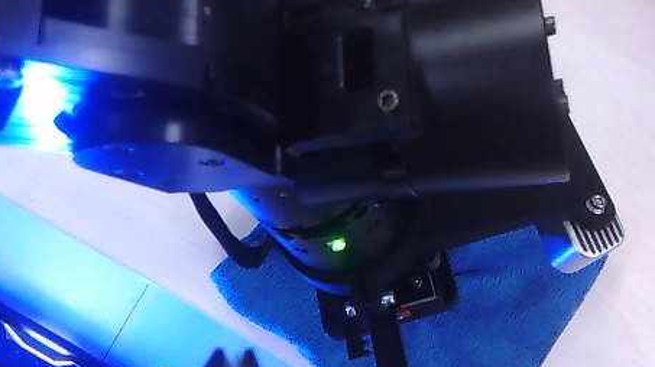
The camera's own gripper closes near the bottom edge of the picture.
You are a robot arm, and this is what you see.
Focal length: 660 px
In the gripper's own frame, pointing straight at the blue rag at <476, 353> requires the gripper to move down.
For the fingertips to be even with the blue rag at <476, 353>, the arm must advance 15.5 centimetres.
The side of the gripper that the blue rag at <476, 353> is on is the right.
